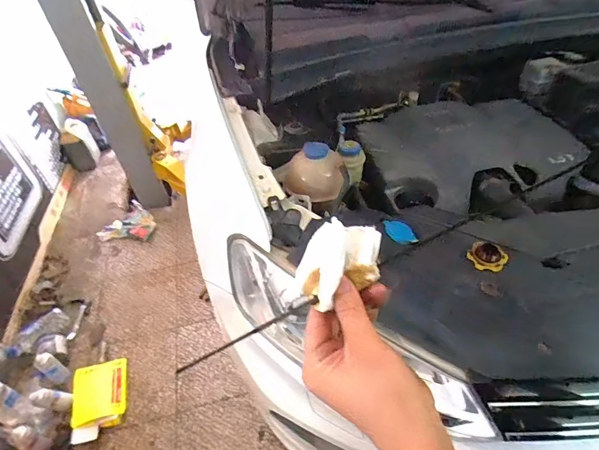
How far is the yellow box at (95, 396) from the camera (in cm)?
148.1
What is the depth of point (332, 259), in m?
0.268
